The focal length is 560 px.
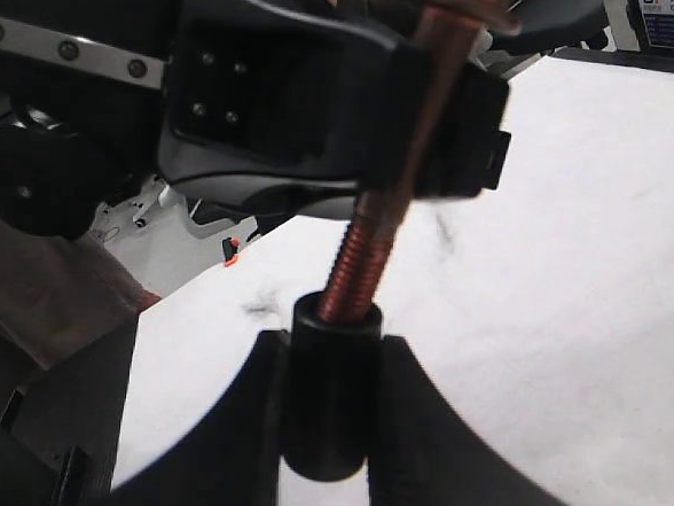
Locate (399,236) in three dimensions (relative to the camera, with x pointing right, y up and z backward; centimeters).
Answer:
(5.9, 1.5, -53.1)

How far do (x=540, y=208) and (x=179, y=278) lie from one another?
7.412ft

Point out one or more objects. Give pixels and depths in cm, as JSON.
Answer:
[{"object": "black sleeve", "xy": [329, 406], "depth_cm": 10.4}]

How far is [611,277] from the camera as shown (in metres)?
0.36

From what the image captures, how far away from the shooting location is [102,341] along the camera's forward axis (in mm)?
700

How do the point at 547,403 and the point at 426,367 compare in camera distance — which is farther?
the point at 426,367

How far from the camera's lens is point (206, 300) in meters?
0.64

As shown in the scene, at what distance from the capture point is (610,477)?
0.878 feet

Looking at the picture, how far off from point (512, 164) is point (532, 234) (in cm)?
11.9

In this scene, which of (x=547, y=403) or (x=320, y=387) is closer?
(x=320, y=387)

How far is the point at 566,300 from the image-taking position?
0.36 metres

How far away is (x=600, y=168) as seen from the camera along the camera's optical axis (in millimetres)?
457

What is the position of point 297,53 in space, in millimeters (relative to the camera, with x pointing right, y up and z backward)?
(-8, 38, -106)

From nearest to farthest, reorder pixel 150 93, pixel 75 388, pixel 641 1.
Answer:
pixel 150 93 < pixel 641 1 < pixel 75 388

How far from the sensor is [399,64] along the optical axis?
3.45 inches

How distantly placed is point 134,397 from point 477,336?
0.34 meters

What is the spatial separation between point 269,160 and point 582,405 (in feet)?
0.83

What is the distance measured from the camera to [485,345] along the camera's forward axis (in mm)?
370
